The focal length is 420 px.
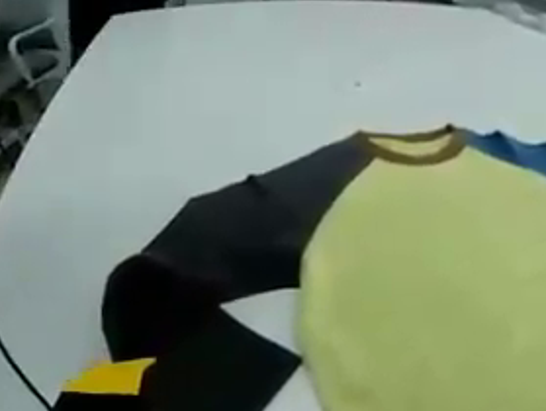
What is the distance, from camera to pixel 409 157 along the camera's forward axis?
428mm

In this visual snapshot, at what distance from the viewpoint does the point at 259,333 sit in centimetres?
27.6

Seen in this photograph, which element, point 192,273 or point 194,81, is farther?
point 194,81

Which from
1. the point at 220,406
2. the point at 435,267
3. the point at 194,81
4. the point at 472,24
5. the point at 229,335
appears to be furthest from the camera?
the point at 472,24

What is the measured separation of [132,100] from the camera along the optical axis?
0.560 m

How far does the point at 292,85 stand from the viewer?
58.5cm

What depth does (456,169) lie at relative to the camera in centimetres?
40.7

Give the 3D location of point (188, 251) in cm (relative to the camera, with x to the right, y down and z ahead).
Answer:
(-7.0, 3.7, 33.3)

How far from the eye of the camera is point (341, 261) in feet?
1.042

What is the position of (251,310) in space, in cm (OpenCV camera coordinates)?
(-1.8, 7.4, 29.4)

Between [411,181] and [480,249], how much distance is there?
0.108 meters

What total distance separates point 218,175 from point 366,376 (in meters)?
0.250

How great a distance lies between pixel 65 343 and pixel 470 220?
0.358m

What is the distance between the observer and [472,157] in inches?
16.67

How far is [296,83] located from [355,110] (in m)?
0.115

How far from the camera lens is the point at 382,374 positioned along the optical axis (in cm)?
24.2

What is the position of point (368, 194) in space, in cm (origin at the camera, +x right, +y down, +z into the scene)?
(9.0, -1.0, 38.2)

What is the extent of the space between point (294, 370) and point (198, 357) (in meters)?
0.064

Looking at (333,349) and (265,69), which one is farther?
(265,69)

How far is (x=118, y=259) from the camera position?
1.099ft

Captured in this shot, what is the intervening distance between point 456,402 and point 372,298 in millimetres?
97

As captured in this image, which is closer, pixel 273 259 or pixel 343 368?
pixel 343 368

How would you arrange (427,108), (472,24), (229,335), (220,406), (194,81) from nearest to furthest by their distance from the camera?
(220,406) → (229,335) → (427,108) → (194,81) → (472,24)
